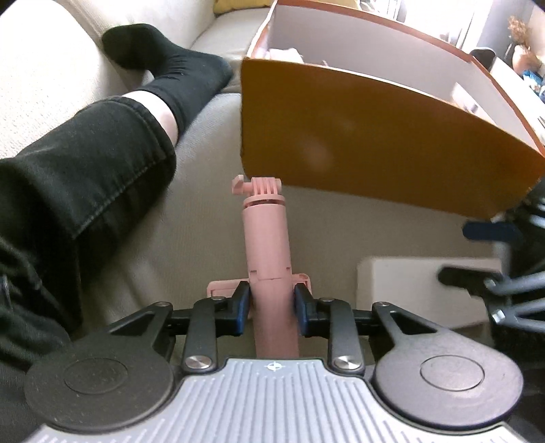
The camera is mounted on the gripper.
Pick the nearer of the pink plastic selfie stick at [267, 239] and the spot at [389, 291].
a: the pink plastic selfie stick at [267, 239] b: the spot at [389, 291]
-> a
Distance of the orange cardboard box at [358, 143] relative to the beige sofa cushion at [204, 191]?
a: 36cm b: 22cm c: 13cm
-> c
Now find how far the pink plastic selfie stick at [267, 239] is from the flat white rectangular box at [409, 283].
a: 11cm b: 23cm c: 5cm d: 3cm
-> a
What distance is the beige sofa cushion at [204, 191] from the camera at?
a: 53cm b: 22cm c: 34cm d: 83cm
-> b
I'd like the distance from the camera to the spot at [226, 150].
a: 43cm b: 80cm c: 24cm
-> c
What's the camera's distance to the black-trousered leg at [85, 160]?
a: 13cm b: 28cm c: 60cm
-> a
Now find how far the spot at [65, 198] is from the black-trousered leg at [85, 160]. Round it.
-> 3cm
What's the distance from my viewpoint to the spot at [129, 124]?
a: 26cm b: 16cm
-> b
